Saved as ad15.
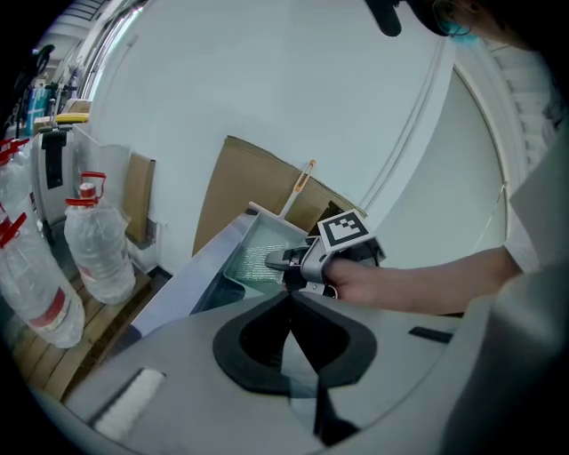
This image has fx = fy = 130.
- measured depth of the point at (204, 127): 41.2 centimeters
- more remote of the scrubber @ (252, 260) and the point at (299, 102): The point at (299, 102)
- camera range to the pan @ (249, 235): 34.1 centimeters
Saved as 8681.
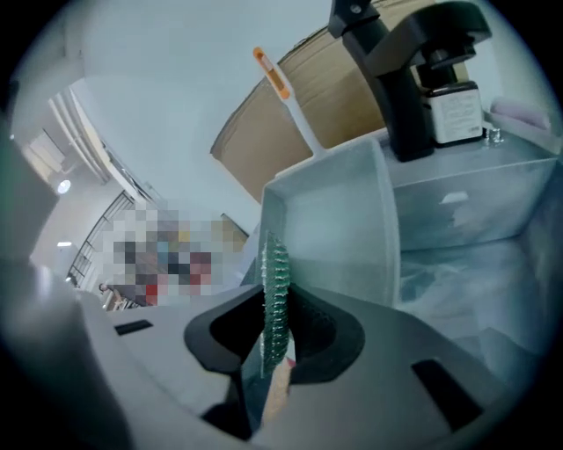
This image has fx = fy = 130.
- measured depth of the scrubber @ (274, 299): 8.4 centimeters
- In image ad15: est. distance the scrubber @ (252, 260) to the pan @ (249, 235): 8.0 centimeters
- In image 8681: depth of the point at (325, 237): 15.2 centimeters
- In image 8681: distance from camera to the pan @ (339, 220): 14.3 centimeters
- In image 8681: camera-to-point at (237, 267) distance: 19.3 centimeters
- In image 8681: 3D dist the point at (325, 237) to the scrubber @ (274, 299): 9.5 centimeters
